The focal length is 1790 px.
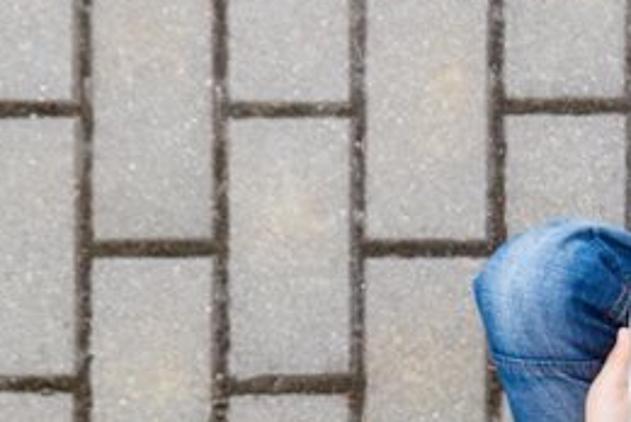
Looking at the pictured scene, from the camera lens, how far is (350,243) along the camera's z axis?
319cm

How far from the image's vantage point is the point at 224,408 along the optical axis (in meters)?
3.19

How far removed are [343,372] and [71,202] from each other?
57 cm

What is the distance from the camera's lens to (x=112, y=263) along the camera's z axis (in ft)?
10.6

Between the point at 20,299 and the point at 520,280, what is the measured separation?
96 cm

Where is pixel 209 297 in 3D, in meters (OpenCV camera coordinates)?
(-0.19, 0.15, 3.21)

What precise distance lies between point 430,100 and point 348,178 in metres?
0.20

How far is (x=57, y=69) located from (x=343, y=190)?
0.55 metres

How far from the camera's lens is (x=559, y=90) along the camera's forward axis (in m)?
3.17

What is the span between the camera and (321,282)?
126 inches

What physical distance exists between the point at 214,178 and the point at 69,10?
15.5 inches

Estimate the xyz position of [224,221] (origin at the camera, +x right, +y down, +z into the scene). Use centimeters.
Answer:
(-16, 2, 321)

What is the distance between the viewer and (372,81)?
3.21 m

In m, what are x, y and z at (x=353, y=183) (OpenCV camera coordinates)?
(0.07, -0.05, 3.20)

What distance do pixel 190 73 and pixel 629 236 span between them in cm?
88

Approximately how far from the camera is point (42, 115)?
325cm

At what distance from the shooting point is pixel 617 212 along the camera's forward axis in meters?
3.15

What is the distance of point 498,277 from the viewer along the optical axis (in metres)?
2.80
